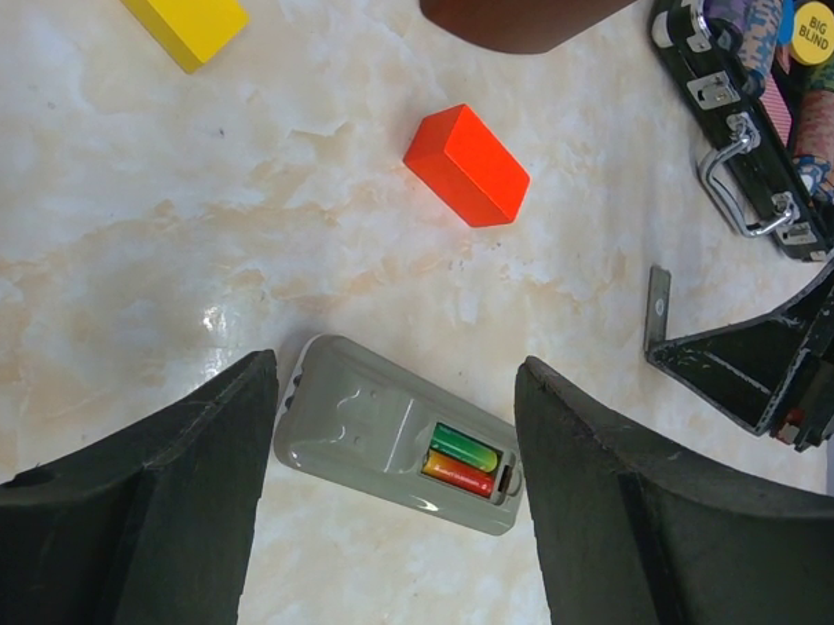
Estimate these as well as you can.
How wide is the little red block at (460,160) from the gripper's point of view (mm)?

About 33 mm.

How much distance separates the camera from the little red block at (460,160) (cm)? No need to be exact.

About 24 cm.

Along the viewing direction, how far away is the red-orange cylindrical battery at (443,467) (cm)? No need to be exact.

About 24 cm.

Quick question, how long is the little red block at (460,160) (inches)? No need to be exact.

About 2 in.

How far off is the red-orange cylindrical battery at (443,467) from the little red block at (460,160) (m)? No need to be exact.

About 0.12 m.

